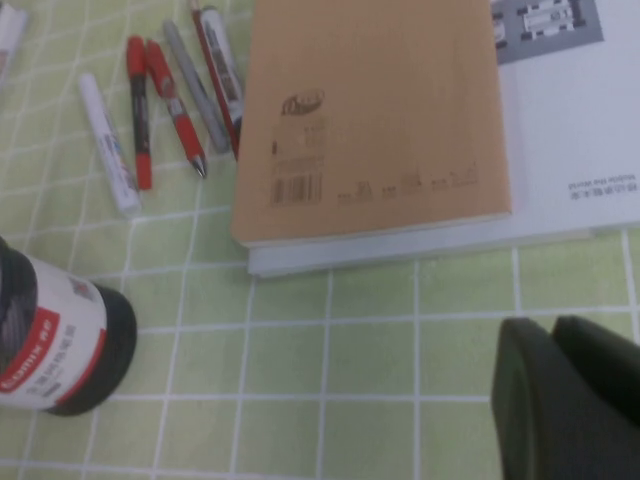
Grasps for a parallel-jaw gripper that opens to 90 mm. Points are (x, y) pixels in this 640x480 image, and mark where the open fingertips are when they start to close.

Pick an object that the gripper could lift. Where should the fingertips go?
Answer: [[93, 154], [192, 83]]

